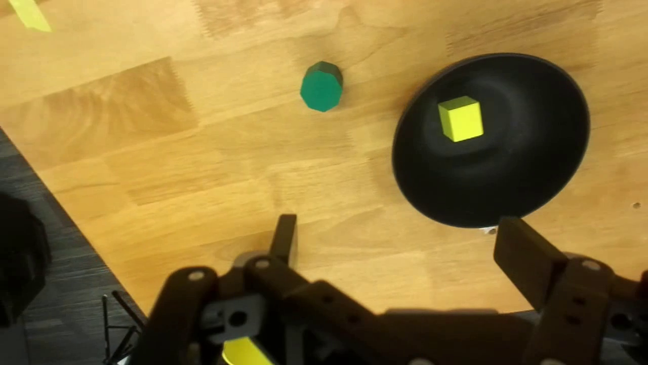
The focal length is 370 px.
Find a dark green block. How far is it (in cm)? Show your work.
Pixel: (321, 90)
Edges: (301, 81), (342, 91)
Size in the image = √((342 − 301)² + (91 − 81)²) = 42 px
Real size ≈ 3.9 cm
Distance = focal length × real size / size in the image = 370 × 3.9 / 42 = 34.4 cm
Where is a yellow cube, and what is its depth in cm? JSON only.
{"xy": [461, 126], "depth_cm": 36.5}
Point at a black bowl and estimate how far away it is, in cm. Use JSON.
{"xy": [536, 152], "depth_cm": 38.1}
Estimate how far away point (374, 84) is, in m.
0.380
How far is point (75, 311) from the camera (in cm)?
186.9
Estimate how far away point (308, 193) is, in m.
0.454
